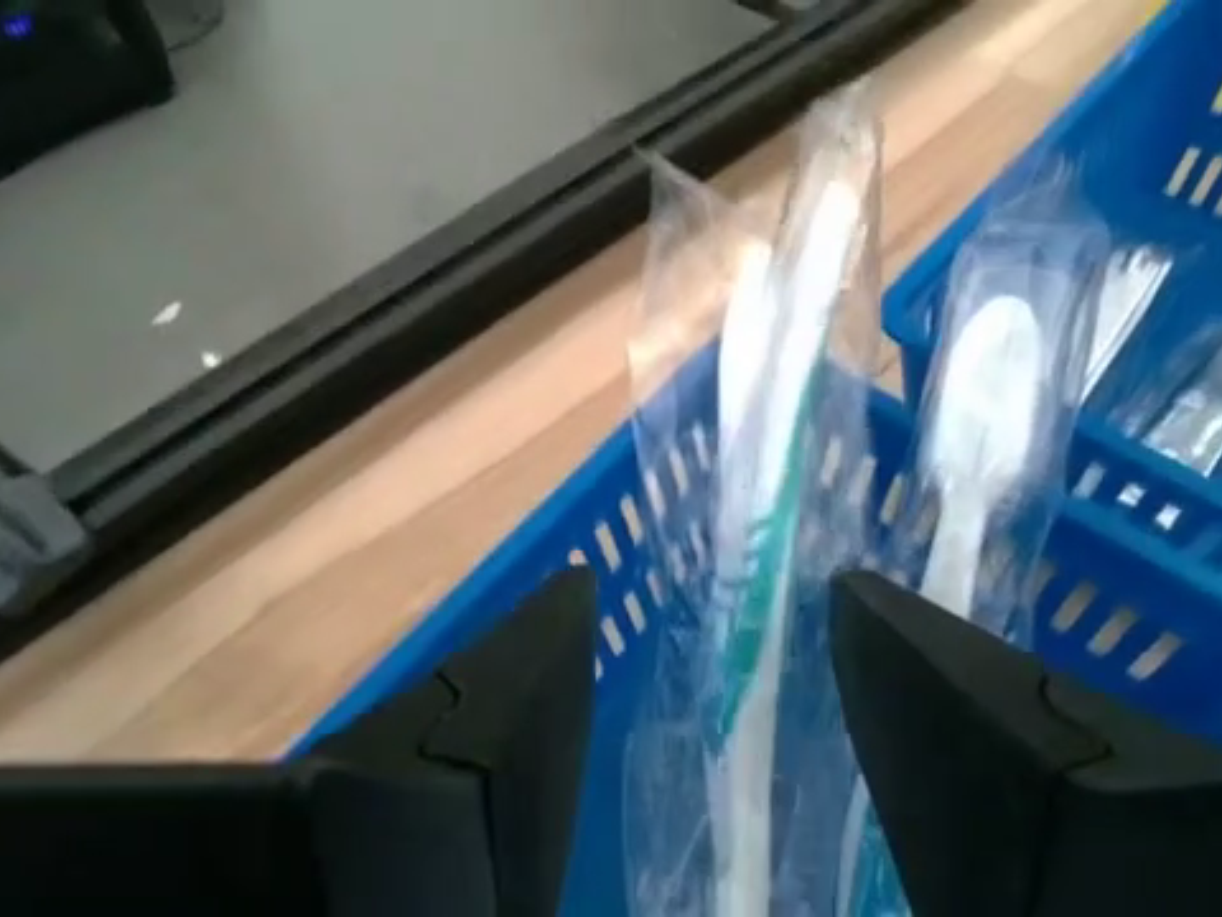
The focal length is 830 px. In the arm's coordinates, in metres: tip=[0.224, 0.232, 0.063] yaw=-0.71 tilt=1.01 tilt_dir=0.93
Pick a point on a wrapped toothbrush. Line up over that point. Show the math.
Wrapped toothbrush: at (777, 459)
Spot straight below the gripper: (722, 645)
Error right in the image ≈ 0.011 m
Error up in the image ≈ 0.027 m
Image right, in the arm's axes = (cos(yaw), sin(yaw)) = (cos(-0.71), sin(-0.71)) = (0.758, -0.652)
Image up, in the arm's axes = (-sin(yaw), cos(yaw)) = (0.652, 0.758)
Move = error right · image right + error up · image up = 0.011 · (0.758, -0.652) + 0.027 · (0.652, 0.758) = (0.026, 0.013) m
Target = tip + move = (0.224, 0.232) + (0.026, 0.013) = (0.250, 0.245) m
Distance to move = √(0.026² + 0.013²) = 0.029 m
Lined up before moving (within 0.02 m)? 0.029 ≥ 0.02, so no
